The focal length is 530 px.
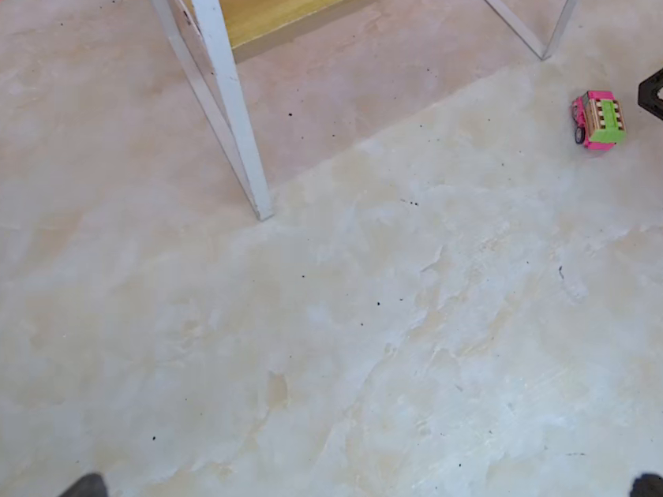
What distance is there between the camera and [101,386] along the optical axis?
0.371 meters

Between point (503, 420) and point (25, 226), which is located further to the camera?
point (25, 226)

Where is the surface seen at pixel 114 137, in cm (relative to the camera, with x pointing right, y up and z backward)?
(-17.7, 8.8, -44.8)

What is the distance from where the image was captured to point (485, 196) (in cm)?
40.6

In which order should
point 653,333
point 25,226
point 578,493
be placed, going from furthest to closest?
1. point 25,226
2. point 653,333
3. point 578,493

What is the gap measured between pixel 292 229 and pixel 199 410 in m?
0.132

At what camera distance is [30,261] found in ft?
1.343

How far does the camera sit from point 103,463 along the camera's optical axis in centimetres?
35.2

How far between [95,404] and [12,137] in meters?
0.229

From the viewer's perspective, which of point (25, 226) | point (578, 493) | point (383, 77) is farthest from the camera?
point (383, 77)

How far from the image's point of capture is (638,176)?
0.403 meters

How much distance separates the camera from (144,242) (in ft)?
1.344

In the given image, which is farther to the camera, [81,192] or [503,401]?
[81,192]

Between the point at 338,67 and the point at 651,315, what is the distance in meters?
0.311

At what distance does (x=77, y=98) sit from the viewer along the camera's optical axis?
0.466 meters

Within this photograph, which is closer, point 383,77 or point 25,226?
point 25,226

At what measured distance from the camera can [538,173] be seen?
0.410m

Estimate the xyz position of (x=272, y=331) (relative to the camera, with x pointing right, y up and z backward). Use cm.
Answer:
(-3.9, -5.1, -37.7)

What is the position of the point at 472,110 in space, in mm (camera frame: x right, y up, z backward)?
(121, 112, -437)

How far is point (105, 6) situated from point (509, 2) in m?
0.390

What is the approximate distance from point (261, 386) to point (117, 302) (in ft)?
0.394

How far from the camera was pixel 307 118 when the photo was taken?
444 mm

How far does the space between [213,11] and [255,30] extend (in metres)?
0.034
